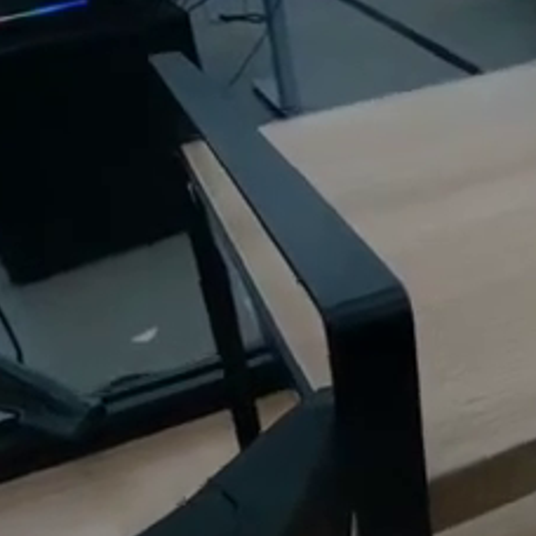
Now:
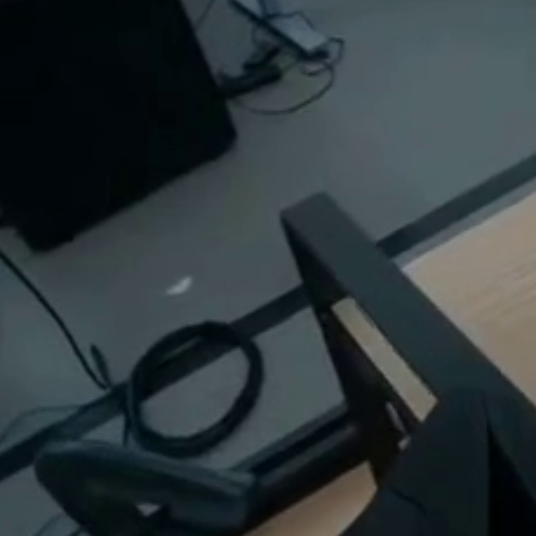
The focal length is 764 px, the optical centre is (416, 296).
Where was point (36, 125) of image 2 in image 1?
[42, 163]
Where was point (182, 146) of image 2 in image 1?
[176, 209]
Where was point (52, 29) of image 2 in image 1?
[78, 80]
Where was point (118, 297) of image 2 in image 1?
[81, 336]
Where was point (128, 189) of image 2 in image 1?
[116, 239]
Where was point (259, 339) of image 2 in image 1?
hidden
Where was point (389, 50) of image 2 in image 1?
hidden
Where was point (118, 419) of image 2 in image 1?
hidden
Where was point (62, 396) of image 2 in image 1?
hidden
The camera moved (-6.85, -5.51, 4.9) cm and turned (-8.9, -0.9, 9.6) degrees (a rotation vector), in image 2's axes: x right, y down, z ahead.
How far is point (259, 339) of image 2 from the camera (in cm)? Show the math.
Same point in image 1: hidden, so can't triangulate
Estimated depth ≈ 151.0 cm
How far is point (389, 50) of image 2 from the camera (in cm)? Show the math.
Same point in image 1: hidden, so can't triangulate
Estimated depth ≈ 225.7 cm
